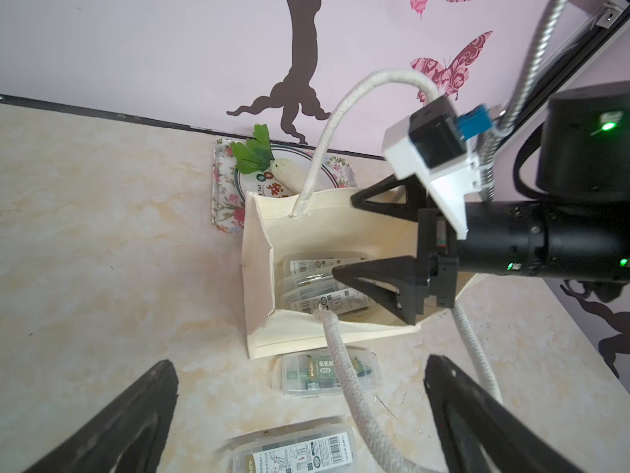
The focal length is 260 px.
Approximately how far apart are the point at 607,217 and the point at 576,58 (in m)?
0.709

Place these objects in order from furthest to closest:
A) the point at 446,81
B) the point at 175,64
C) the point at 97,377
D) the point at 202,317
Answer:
the point at 446,81, the point at 175,64, the point at 202,317, the point at 97,377

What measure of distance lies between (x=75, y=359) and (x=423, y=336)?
0.450 m

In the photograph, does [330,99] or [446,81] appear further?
[446,81]

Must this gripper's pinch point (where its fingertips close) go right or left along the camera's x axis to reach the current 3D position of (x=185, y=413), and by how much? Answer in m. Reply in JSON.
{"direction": "left", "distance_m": 0.126}

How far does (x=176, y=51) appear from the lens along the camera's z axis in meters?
0.427

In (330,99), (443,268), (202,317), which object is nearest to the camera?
(443,268)

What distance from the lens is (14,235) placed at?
287 mm

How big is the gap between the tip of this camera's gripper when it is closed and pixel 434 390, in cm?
4.8

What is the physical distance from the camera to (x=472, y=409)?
0.076m

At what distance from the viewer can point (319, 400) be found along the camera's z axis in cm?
32.2

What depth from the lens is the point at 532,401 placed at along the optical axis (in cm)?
44.5

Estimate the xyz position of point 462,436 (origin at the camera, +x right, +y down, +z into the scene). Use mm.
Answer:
(44, 57, 85)

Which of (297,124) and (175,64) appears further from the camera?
(297,124)

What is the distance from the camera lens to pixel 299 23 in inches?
17.94

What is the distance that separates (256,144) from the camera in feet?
1.605

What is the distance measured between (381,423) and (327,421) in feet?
0.235

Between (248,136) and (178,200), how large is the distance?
0.250 m

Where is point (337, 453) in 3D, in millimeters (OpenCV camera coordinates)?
(22, 210, 283)

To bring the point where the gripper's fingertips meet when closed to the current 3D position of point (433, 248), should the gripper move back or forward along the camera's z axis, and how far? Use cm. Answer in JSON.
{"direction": "forward", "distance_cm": 11.4}

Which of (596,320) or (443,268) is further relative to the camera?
(596,320)

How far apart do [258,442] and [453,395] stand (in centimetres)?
25.4

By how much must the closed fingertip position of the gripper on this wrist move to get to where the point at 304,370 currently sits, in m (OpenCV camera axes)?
(-0.007, 0.100, 0.220)

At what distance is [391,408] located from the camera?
351 mm

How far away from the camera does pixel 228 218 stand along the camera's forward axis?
0.412 m

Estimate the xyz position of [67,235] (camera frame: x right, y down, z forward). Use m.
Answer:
(-0.310, -0.001, 0.310)

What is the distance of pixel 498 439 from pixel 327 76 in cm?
59.6
